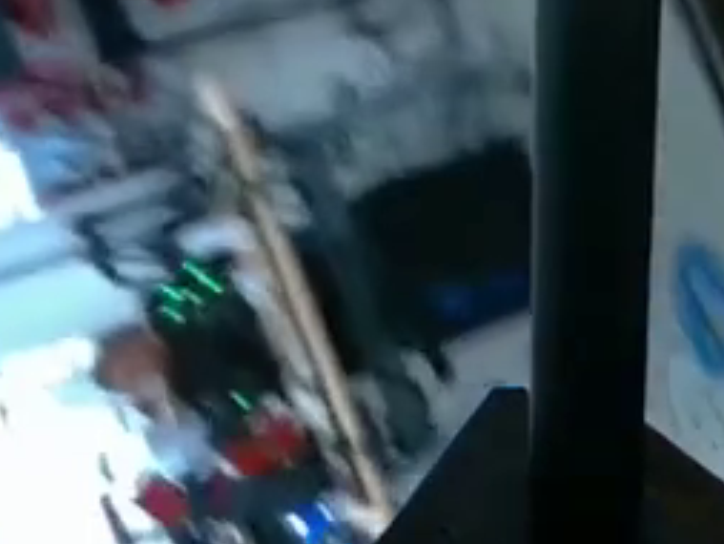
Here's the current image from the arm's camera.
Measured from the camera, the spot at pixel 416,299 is two hundred forty-seven centimetres away.
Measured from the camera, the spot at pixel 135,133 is two hundred ninety-six centimetres away.
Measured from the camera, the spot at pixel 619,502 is seven centimetres away.
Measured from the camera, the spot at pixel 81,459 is two hundred ninety-six centimetres away.
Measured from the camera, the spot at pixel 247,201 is two hundred thirty-one centimetres away.
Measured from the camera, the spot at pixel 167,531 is three hundred centimetres away.
